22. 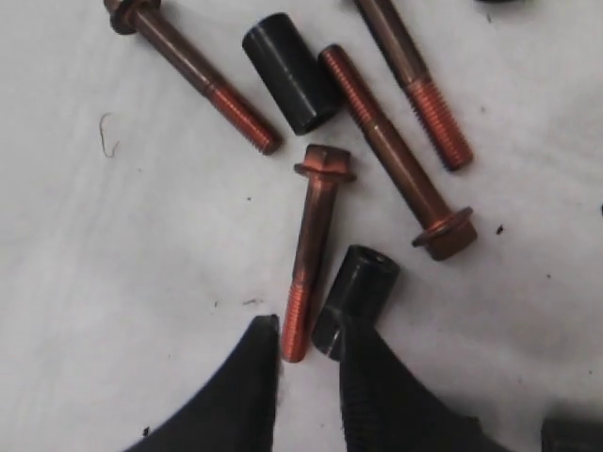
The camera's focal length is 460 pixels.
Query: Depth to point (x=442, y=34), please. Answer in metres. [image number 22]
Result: 0.142
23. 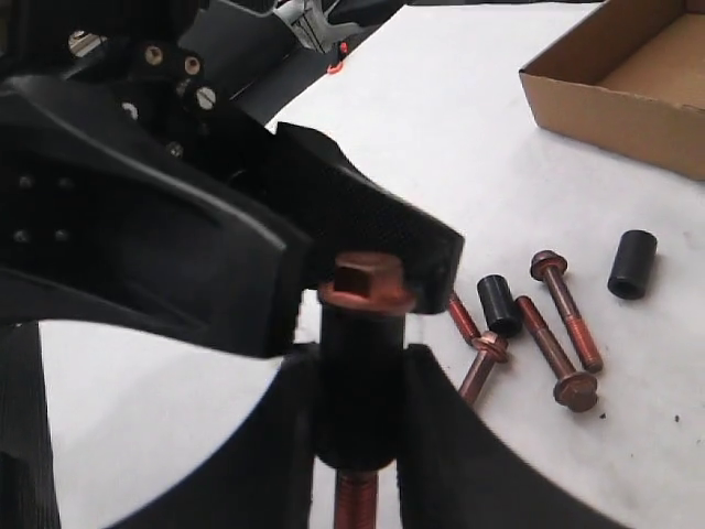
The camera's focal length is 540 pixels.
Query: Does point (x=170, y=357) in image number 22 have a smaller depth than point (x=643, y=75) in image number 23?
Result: yes
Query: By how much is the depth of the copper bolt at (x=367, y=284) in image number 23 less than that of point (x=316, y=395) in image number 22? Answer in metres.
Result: 0.065
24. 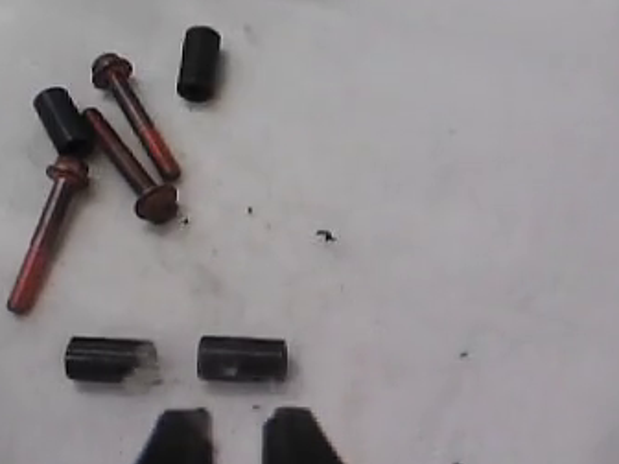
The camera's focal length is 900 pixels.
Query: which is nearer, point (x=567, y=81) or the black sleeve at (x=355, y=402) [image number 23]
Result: black sleeve at (x=355, y=402)
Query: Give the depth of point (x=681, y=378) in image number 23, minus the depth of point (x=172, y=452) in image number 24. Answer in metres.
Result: 0.142
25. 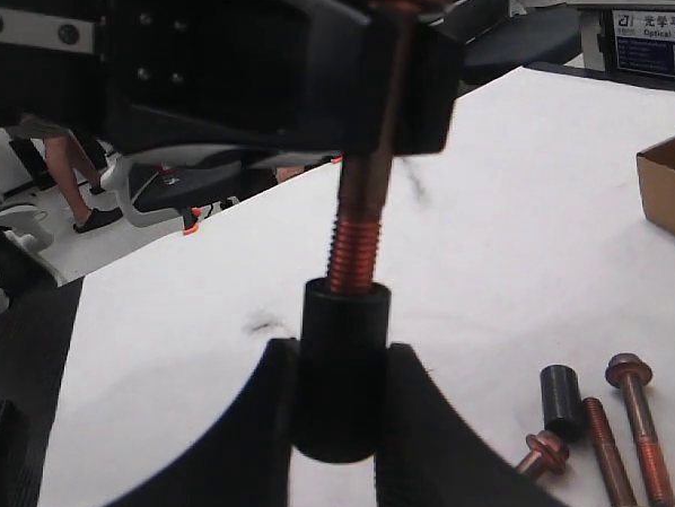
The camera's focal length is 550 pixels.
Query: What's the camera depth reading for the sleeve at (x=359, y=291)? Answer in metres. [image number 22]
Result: 0.147
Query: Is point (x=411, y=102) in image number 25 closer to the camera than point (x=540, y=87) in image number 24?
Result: yes
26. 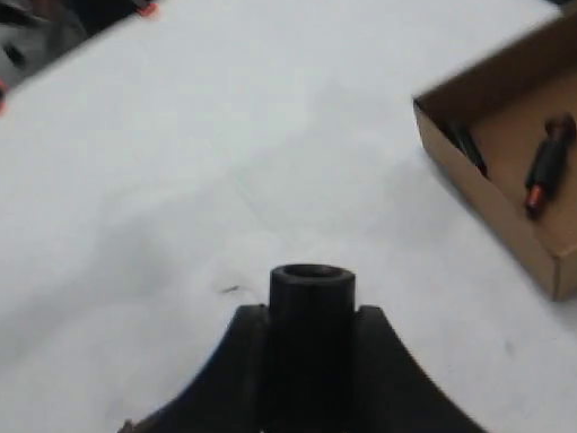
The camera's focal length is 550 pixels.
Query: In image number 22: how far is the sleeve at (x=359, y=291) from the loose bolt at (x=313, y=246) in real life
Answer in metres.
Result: 0.021
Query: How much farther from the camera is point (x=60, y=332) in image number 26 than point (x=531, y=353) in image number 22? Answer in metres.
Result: 0.269
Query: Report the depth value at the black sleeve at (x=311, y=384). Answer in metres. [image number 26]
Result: 0.110
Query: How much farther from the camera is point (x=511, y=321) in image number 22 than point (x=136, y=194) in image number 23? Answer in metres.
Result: 0.052
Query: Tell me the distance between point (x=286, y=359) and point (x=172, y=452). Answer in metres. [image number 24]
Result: 0.267
